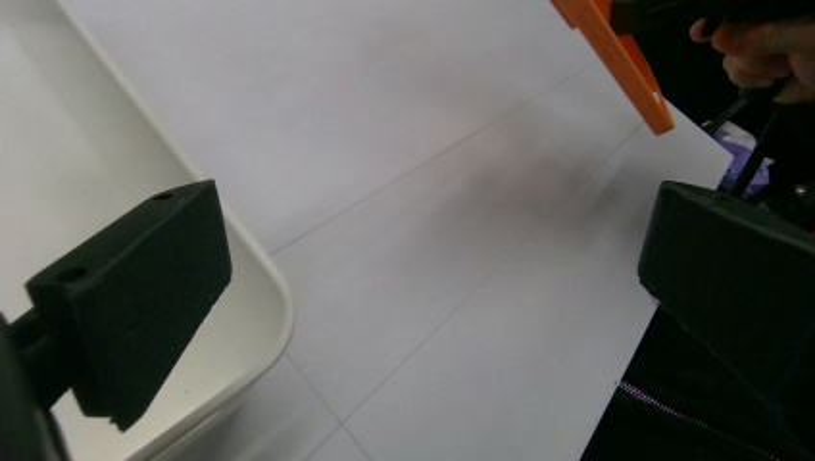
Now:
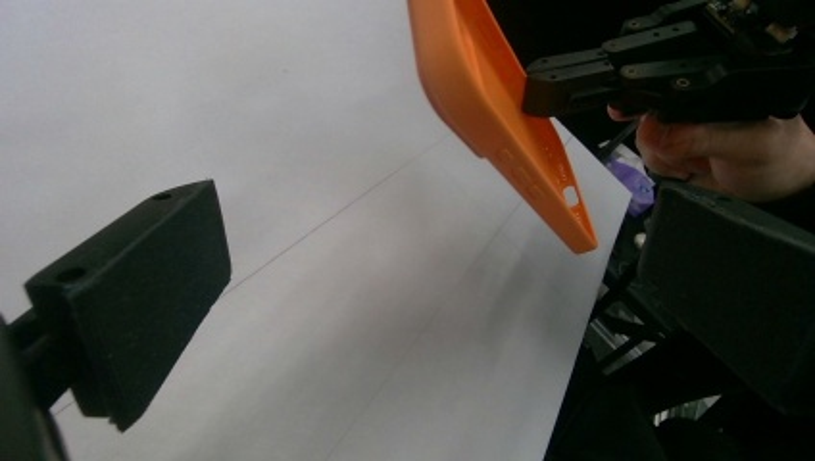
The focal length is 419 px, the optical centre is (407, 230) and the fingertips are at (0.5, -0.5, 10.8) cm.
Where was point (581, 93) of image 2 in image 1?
[656, 8]
